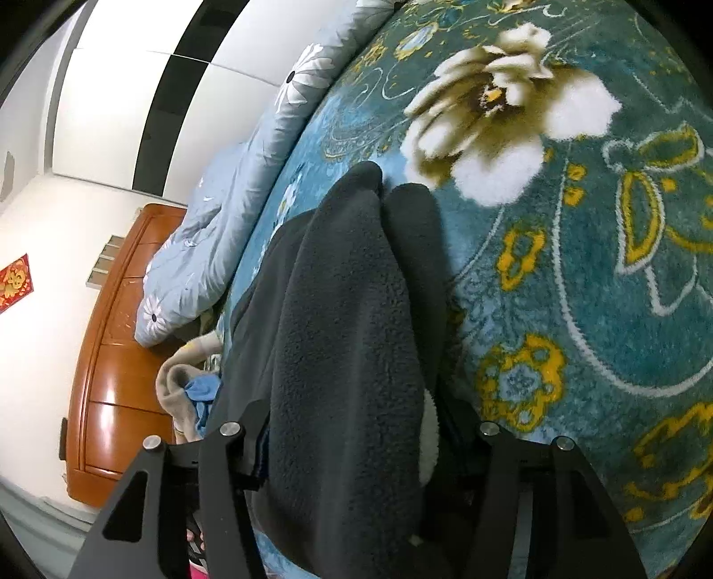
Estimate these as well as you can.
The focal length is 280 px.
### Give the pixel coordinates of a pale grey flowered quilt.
(250, 187)

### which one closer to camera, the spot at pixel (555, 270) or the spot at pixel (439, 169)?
the spot at pixel (555, 270)

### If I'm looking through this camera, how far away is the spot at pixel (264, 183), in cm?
Depth: 55 centimetres.

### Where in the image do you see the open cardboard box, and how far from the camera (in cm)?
There isn't an open cardboard box in this view.

